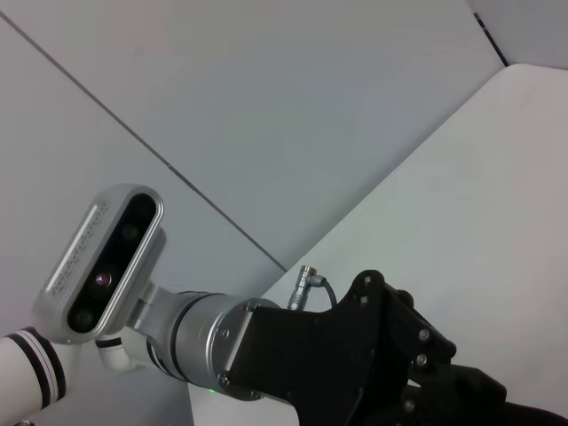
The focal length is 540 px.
Please compute the straight-line distance between point <219, 319> and point <126, 56>.
A) 17.4 inches
B) 8.7 inches
C) 4.3 inches

A

Please compute the straight-line distance between point <552, 231> and point <138, 224>.
A) 32.0 inches
B) 15.4 inches

B

Please compute the straight-line distance between point <176, 406> and point <351, 60>.
A) 14.2 inches
B) 20.6 inches
C) 29.8 inches
D) 43.2 inches

B

So which is further, point <523, 160> or point <176, 406>?
A) point <523, 160>
B) point <176, 406>

B

Looking at this photo, what's the depth of point <552, 231>?
A) 79.9 inches
B) 164.9 inches
C) 18.8 inches
D) 38.7 inches

C

Would you say point <126, 56> lies more than 11 inches from where the camera is?
A) No
B) Yes

B

what depth is point <351, 60> at
A) 25.9 inches
B) 51.1 inches

A

Can you tell how far point <219, 319> is from the camera?
A) 5.4 inches
B) 8.6 inches
C) 13.5 inches

B

